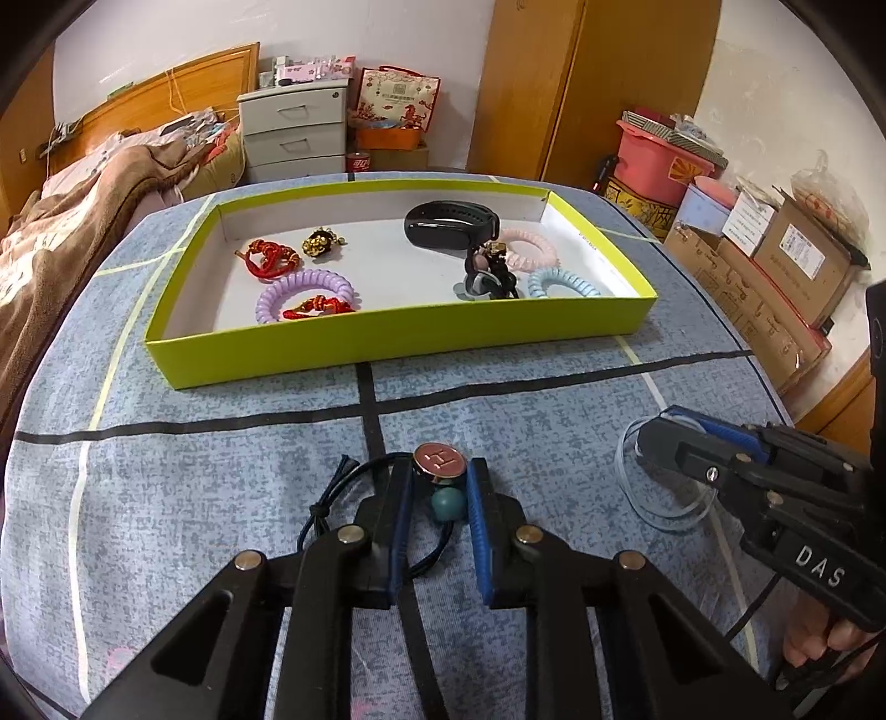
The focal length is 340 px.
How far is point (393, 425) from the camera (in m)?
0.137
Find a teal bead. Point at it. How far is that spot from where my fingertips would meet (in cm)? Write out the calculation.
Where the fingertips would meet: at (437, 470), depth ≈ 13.1 cm
Teal bead: at (447, 503), depth ≈ 11.2 cm
Ahead = object depth - fingertip depth = 11.2 - 13.1 = -1.9 cm
Right of the fingertips ≈ 0.4 cm
Down from the fingertips ≈ 0.7 cm
Total distance = √(ahead² + right² + down²) = √((-1.9)² + 0.4² + 0.7²) = 2.1 cm
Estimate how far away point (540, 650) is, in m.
0.044
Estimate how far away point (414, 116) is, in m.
1.168
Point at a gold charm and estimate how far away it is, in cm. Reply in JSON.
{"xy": [318, 243], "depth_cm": 19.1}
